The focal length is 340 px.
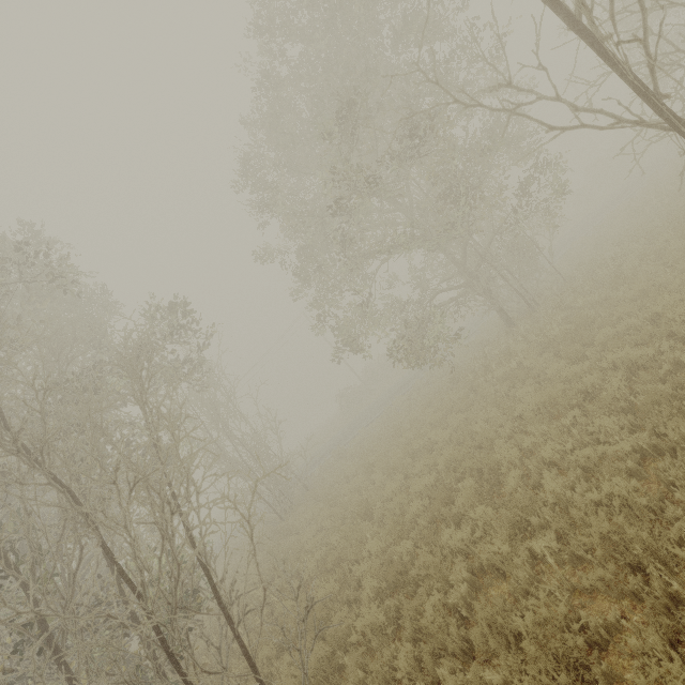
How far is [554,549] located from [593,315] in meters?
8.19

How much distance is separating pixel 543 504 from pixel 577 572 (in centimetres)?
154

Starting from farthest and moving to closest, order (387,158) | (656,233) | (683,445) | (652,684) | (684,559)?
(387,158) → (656,233) → (683,445) → (684,559) → (652,684)

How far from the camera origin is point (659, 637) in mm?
3139

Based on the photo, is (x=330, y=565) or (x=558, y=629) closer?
(x=558, y=629)

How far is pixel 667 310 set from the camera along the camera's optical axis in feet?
23.1

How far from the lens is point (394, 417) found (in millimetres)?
18094

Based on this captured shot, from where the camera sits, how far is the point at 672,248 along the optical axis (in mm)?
9805

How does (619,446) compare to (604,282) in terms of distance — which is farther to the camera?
(604,282)

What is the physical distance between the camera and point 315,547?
36.3ft

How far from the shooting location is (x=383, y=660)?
17.3 ft

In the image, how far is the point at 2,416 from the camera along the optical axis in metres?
5.58

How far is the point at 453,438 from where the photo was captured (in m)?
10.4

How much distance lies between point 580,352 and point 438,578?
7.04 m

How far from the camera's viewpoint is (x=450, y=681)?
13.5ft

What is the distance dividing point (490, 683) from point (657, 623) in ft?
6.48

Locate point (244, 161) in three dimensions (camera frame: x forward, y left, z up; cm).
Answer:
(1445, 413, 766)

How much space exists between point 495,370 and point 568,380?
11.1 ft

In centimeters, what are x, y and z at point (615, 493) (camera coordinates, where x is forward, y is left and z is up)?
(436, -348, -193)

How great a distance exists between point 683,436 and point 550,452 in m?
1.83

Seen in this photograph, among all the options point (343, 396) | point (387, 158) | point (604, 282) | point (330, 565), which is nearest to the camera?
point (330, 565)

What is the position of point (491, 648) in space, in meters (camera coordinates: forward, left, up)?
(4.28, -1.86, -3.82)

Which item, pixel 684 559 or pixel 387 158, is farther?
pixel 387 158
